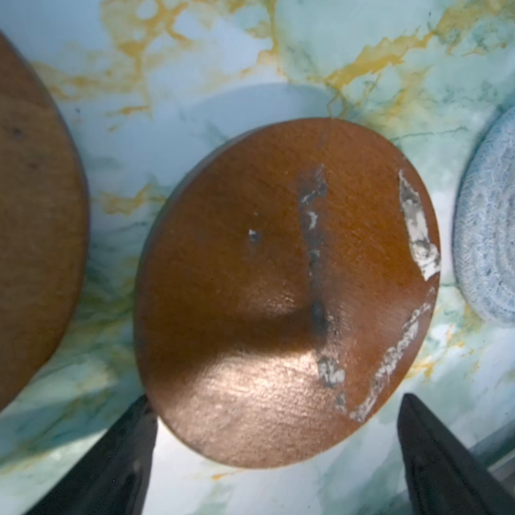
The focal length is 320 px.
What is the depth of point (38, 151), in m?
0.066
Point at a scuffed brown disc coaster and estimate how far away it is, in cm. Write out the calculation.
Location: (286, 293)
Edge pixels: (287, 122), (287, 464)
Size in the image = 464 - 122 = 342 px
Real size ≈ 10.4 cm
Distance from the camera = focal length × real size / size in the image = 320 × 10.4 / 342 = 9.7 cm
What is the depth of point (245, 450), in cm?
10.1
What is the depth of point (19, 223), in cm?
6.7
